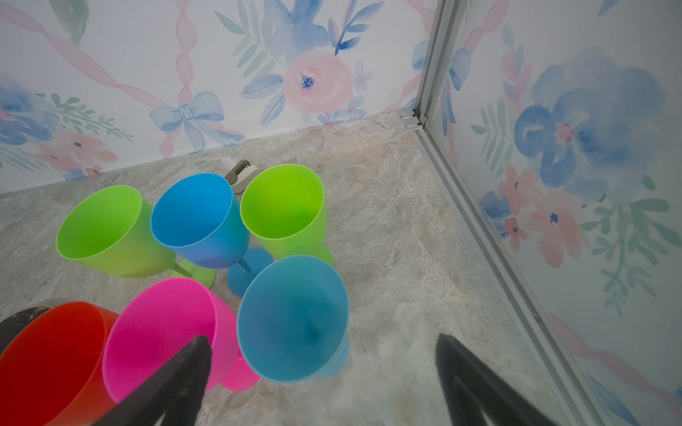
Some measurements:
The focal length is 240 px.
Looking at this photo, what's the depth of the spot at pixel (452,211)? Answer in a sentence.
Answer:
The distance from the camera to the spot at pixel (452,211) is 15.6 inches.
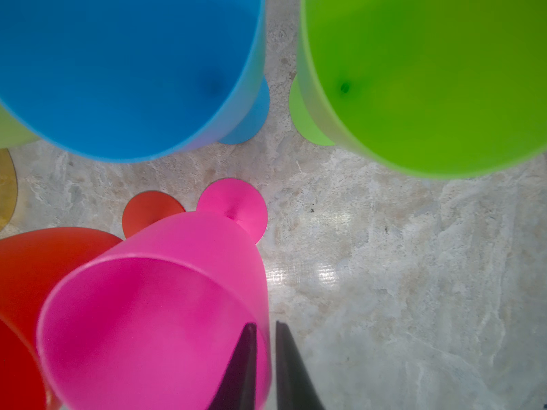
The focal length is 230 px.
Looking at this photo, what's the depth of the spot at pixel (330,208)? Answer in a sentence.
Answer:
The distance from the camera to the spot at pixel (330,208) is 9.4 inches.
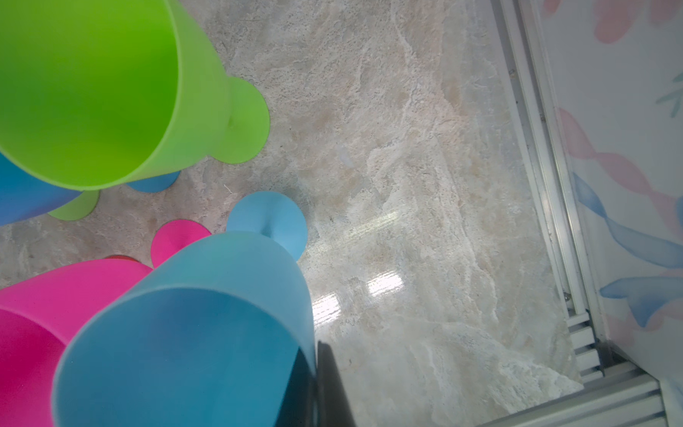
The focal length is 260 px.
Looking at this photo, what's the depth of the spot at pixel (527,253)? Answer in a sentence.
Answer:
The distance from the camera to the spot at pixel (527,253) is 11.4 inches.
